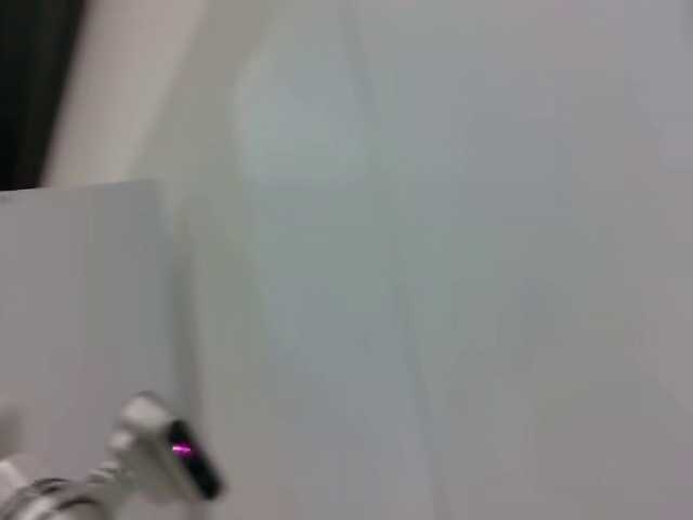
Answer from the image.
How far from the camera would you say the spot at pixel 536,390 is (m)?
0.54 m.
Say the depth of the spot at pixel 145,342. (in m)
1.37 m.
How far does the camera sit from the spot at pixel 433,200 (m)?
0.65 m.
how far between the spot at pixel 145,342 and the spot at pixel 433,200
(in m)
0.91 m.
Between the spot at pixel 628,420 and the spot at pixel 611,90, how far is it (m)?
0.24 m.
